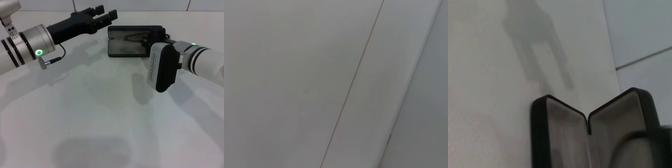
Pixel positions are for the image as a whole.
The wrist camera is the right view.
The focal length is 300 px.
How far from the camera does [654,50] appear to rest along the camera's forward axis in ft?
1.51

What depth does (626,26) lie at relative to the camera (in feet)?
1.64

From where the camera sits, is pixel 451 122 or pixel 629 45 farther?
pixel 629 45

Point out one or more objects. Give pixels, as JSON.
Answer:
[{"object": "open black glasses case", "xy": [564, 152]}]

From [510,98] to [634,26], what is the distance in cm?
31.6

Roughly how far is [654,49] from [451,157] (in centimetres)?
36.5

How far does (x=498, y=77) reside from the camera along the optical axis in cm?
23.1

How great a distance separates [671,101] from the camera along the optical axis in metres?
0.44

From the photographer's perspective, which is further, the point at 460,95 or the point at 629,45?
the point at 629,45

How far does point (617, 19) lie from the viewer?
511 mm

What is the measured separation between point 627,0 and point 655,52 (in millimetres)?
107

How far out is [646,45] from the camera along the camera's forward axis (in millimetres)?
471

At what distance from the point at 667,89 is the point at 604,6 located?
188 millimetres

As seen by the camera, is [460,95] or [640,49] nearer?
[460,95]

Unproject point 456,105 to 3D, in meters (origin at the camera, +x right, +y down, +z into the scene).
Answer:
(-0.064, 0.013, 0.190)

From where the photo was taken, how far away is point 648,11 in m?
0.48

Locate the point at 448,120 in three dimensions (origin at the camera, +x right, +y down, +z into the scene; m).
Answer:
(-0.066, 0.022, 0.182)

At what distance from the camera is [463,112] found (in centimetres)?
19.3
